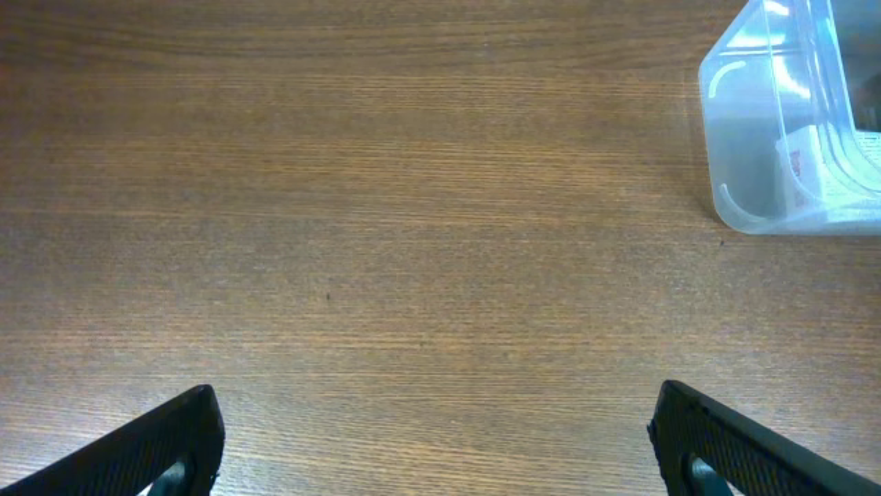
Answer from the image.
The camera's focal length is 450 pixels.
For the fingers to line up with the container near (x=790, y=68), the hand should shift 14 cm right.
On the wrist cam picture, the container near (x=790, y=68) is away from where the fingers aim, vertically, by 6 cm up.
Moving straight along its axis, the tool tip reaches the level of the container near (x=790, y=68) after 12 cm.
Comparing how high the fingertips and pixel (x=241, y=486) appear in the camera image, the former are higher.
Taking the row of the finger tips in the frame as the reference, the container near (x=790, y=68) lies above it.
